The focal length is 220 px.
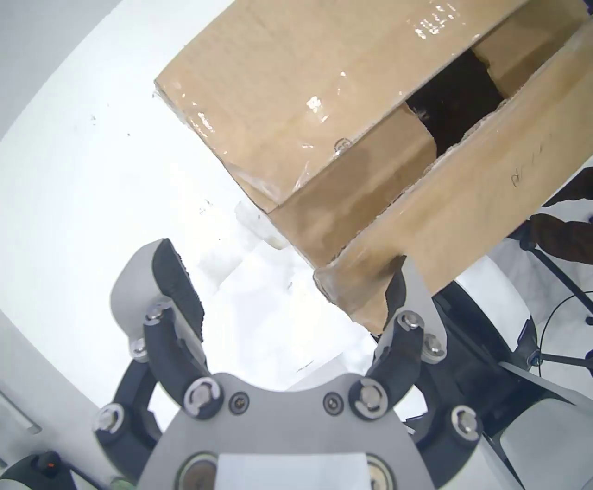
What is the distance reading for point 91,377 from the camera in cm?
36.5

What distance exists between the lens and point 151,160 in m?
0.297

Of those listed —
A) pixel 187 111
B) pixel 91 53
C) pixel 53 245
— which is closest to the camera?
pixel 187 111

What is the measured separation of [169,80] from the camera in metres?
0.136

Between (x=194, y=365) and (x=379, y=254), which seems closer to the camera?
(x=194, y=365)

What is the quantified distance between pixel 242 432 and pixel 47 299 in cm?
47.9

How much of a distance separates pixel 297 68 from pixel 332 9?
43mm

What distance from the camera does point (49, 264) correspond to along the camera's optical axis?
32.4 centimetres

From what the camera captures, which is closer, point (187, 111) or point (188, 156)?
point (187, 111)

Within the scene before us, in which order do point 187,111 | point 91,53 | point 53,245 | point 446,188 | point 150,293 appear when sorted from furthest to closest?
point 53,245
point 91,53
point 187,111
point 446,188
point 150,293

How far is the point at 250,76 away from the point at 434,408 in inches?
7.52

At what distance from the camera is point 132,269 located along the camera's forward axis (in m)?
0.089

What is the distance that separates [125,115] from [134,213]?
13.2 centimetres

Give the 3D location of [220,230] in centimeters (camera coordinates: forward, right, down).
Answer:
(32.0, -9.9, -2.4)

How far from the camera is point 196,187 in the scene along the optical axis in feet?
1.005

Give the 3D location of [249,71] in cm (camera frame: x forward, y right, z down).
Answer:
(13.6, -2.5, -11.1)

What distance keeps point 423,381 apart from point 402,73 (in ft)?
0.562

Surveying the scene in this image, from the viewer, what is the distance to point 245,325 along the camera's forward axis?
0.350m

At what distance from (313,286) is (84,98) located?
0.418 meters

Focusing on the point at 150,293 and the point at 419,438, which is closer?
the point at 419,438

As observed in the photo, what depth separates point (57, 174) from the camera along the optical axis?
29.7cm

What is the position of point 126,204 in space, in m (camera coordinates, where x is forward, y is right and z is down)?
(0.308, -0.233, -0.061)

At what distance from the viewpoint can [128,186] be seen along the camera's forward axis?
303 mm
